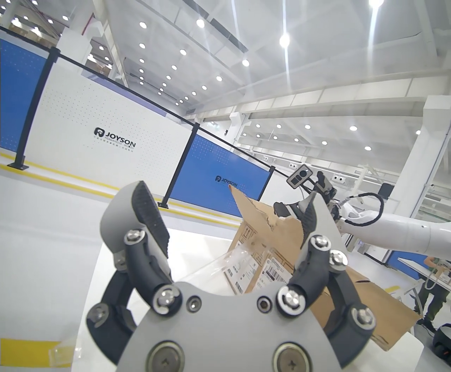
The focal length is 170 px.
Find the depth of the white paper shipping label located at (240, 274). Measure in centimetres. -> Depth: 41.1 cm.
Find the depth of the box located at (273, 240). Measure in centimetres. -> Depth: 33.9 cm.
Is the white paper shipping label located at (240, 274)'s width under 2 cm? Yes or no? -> no
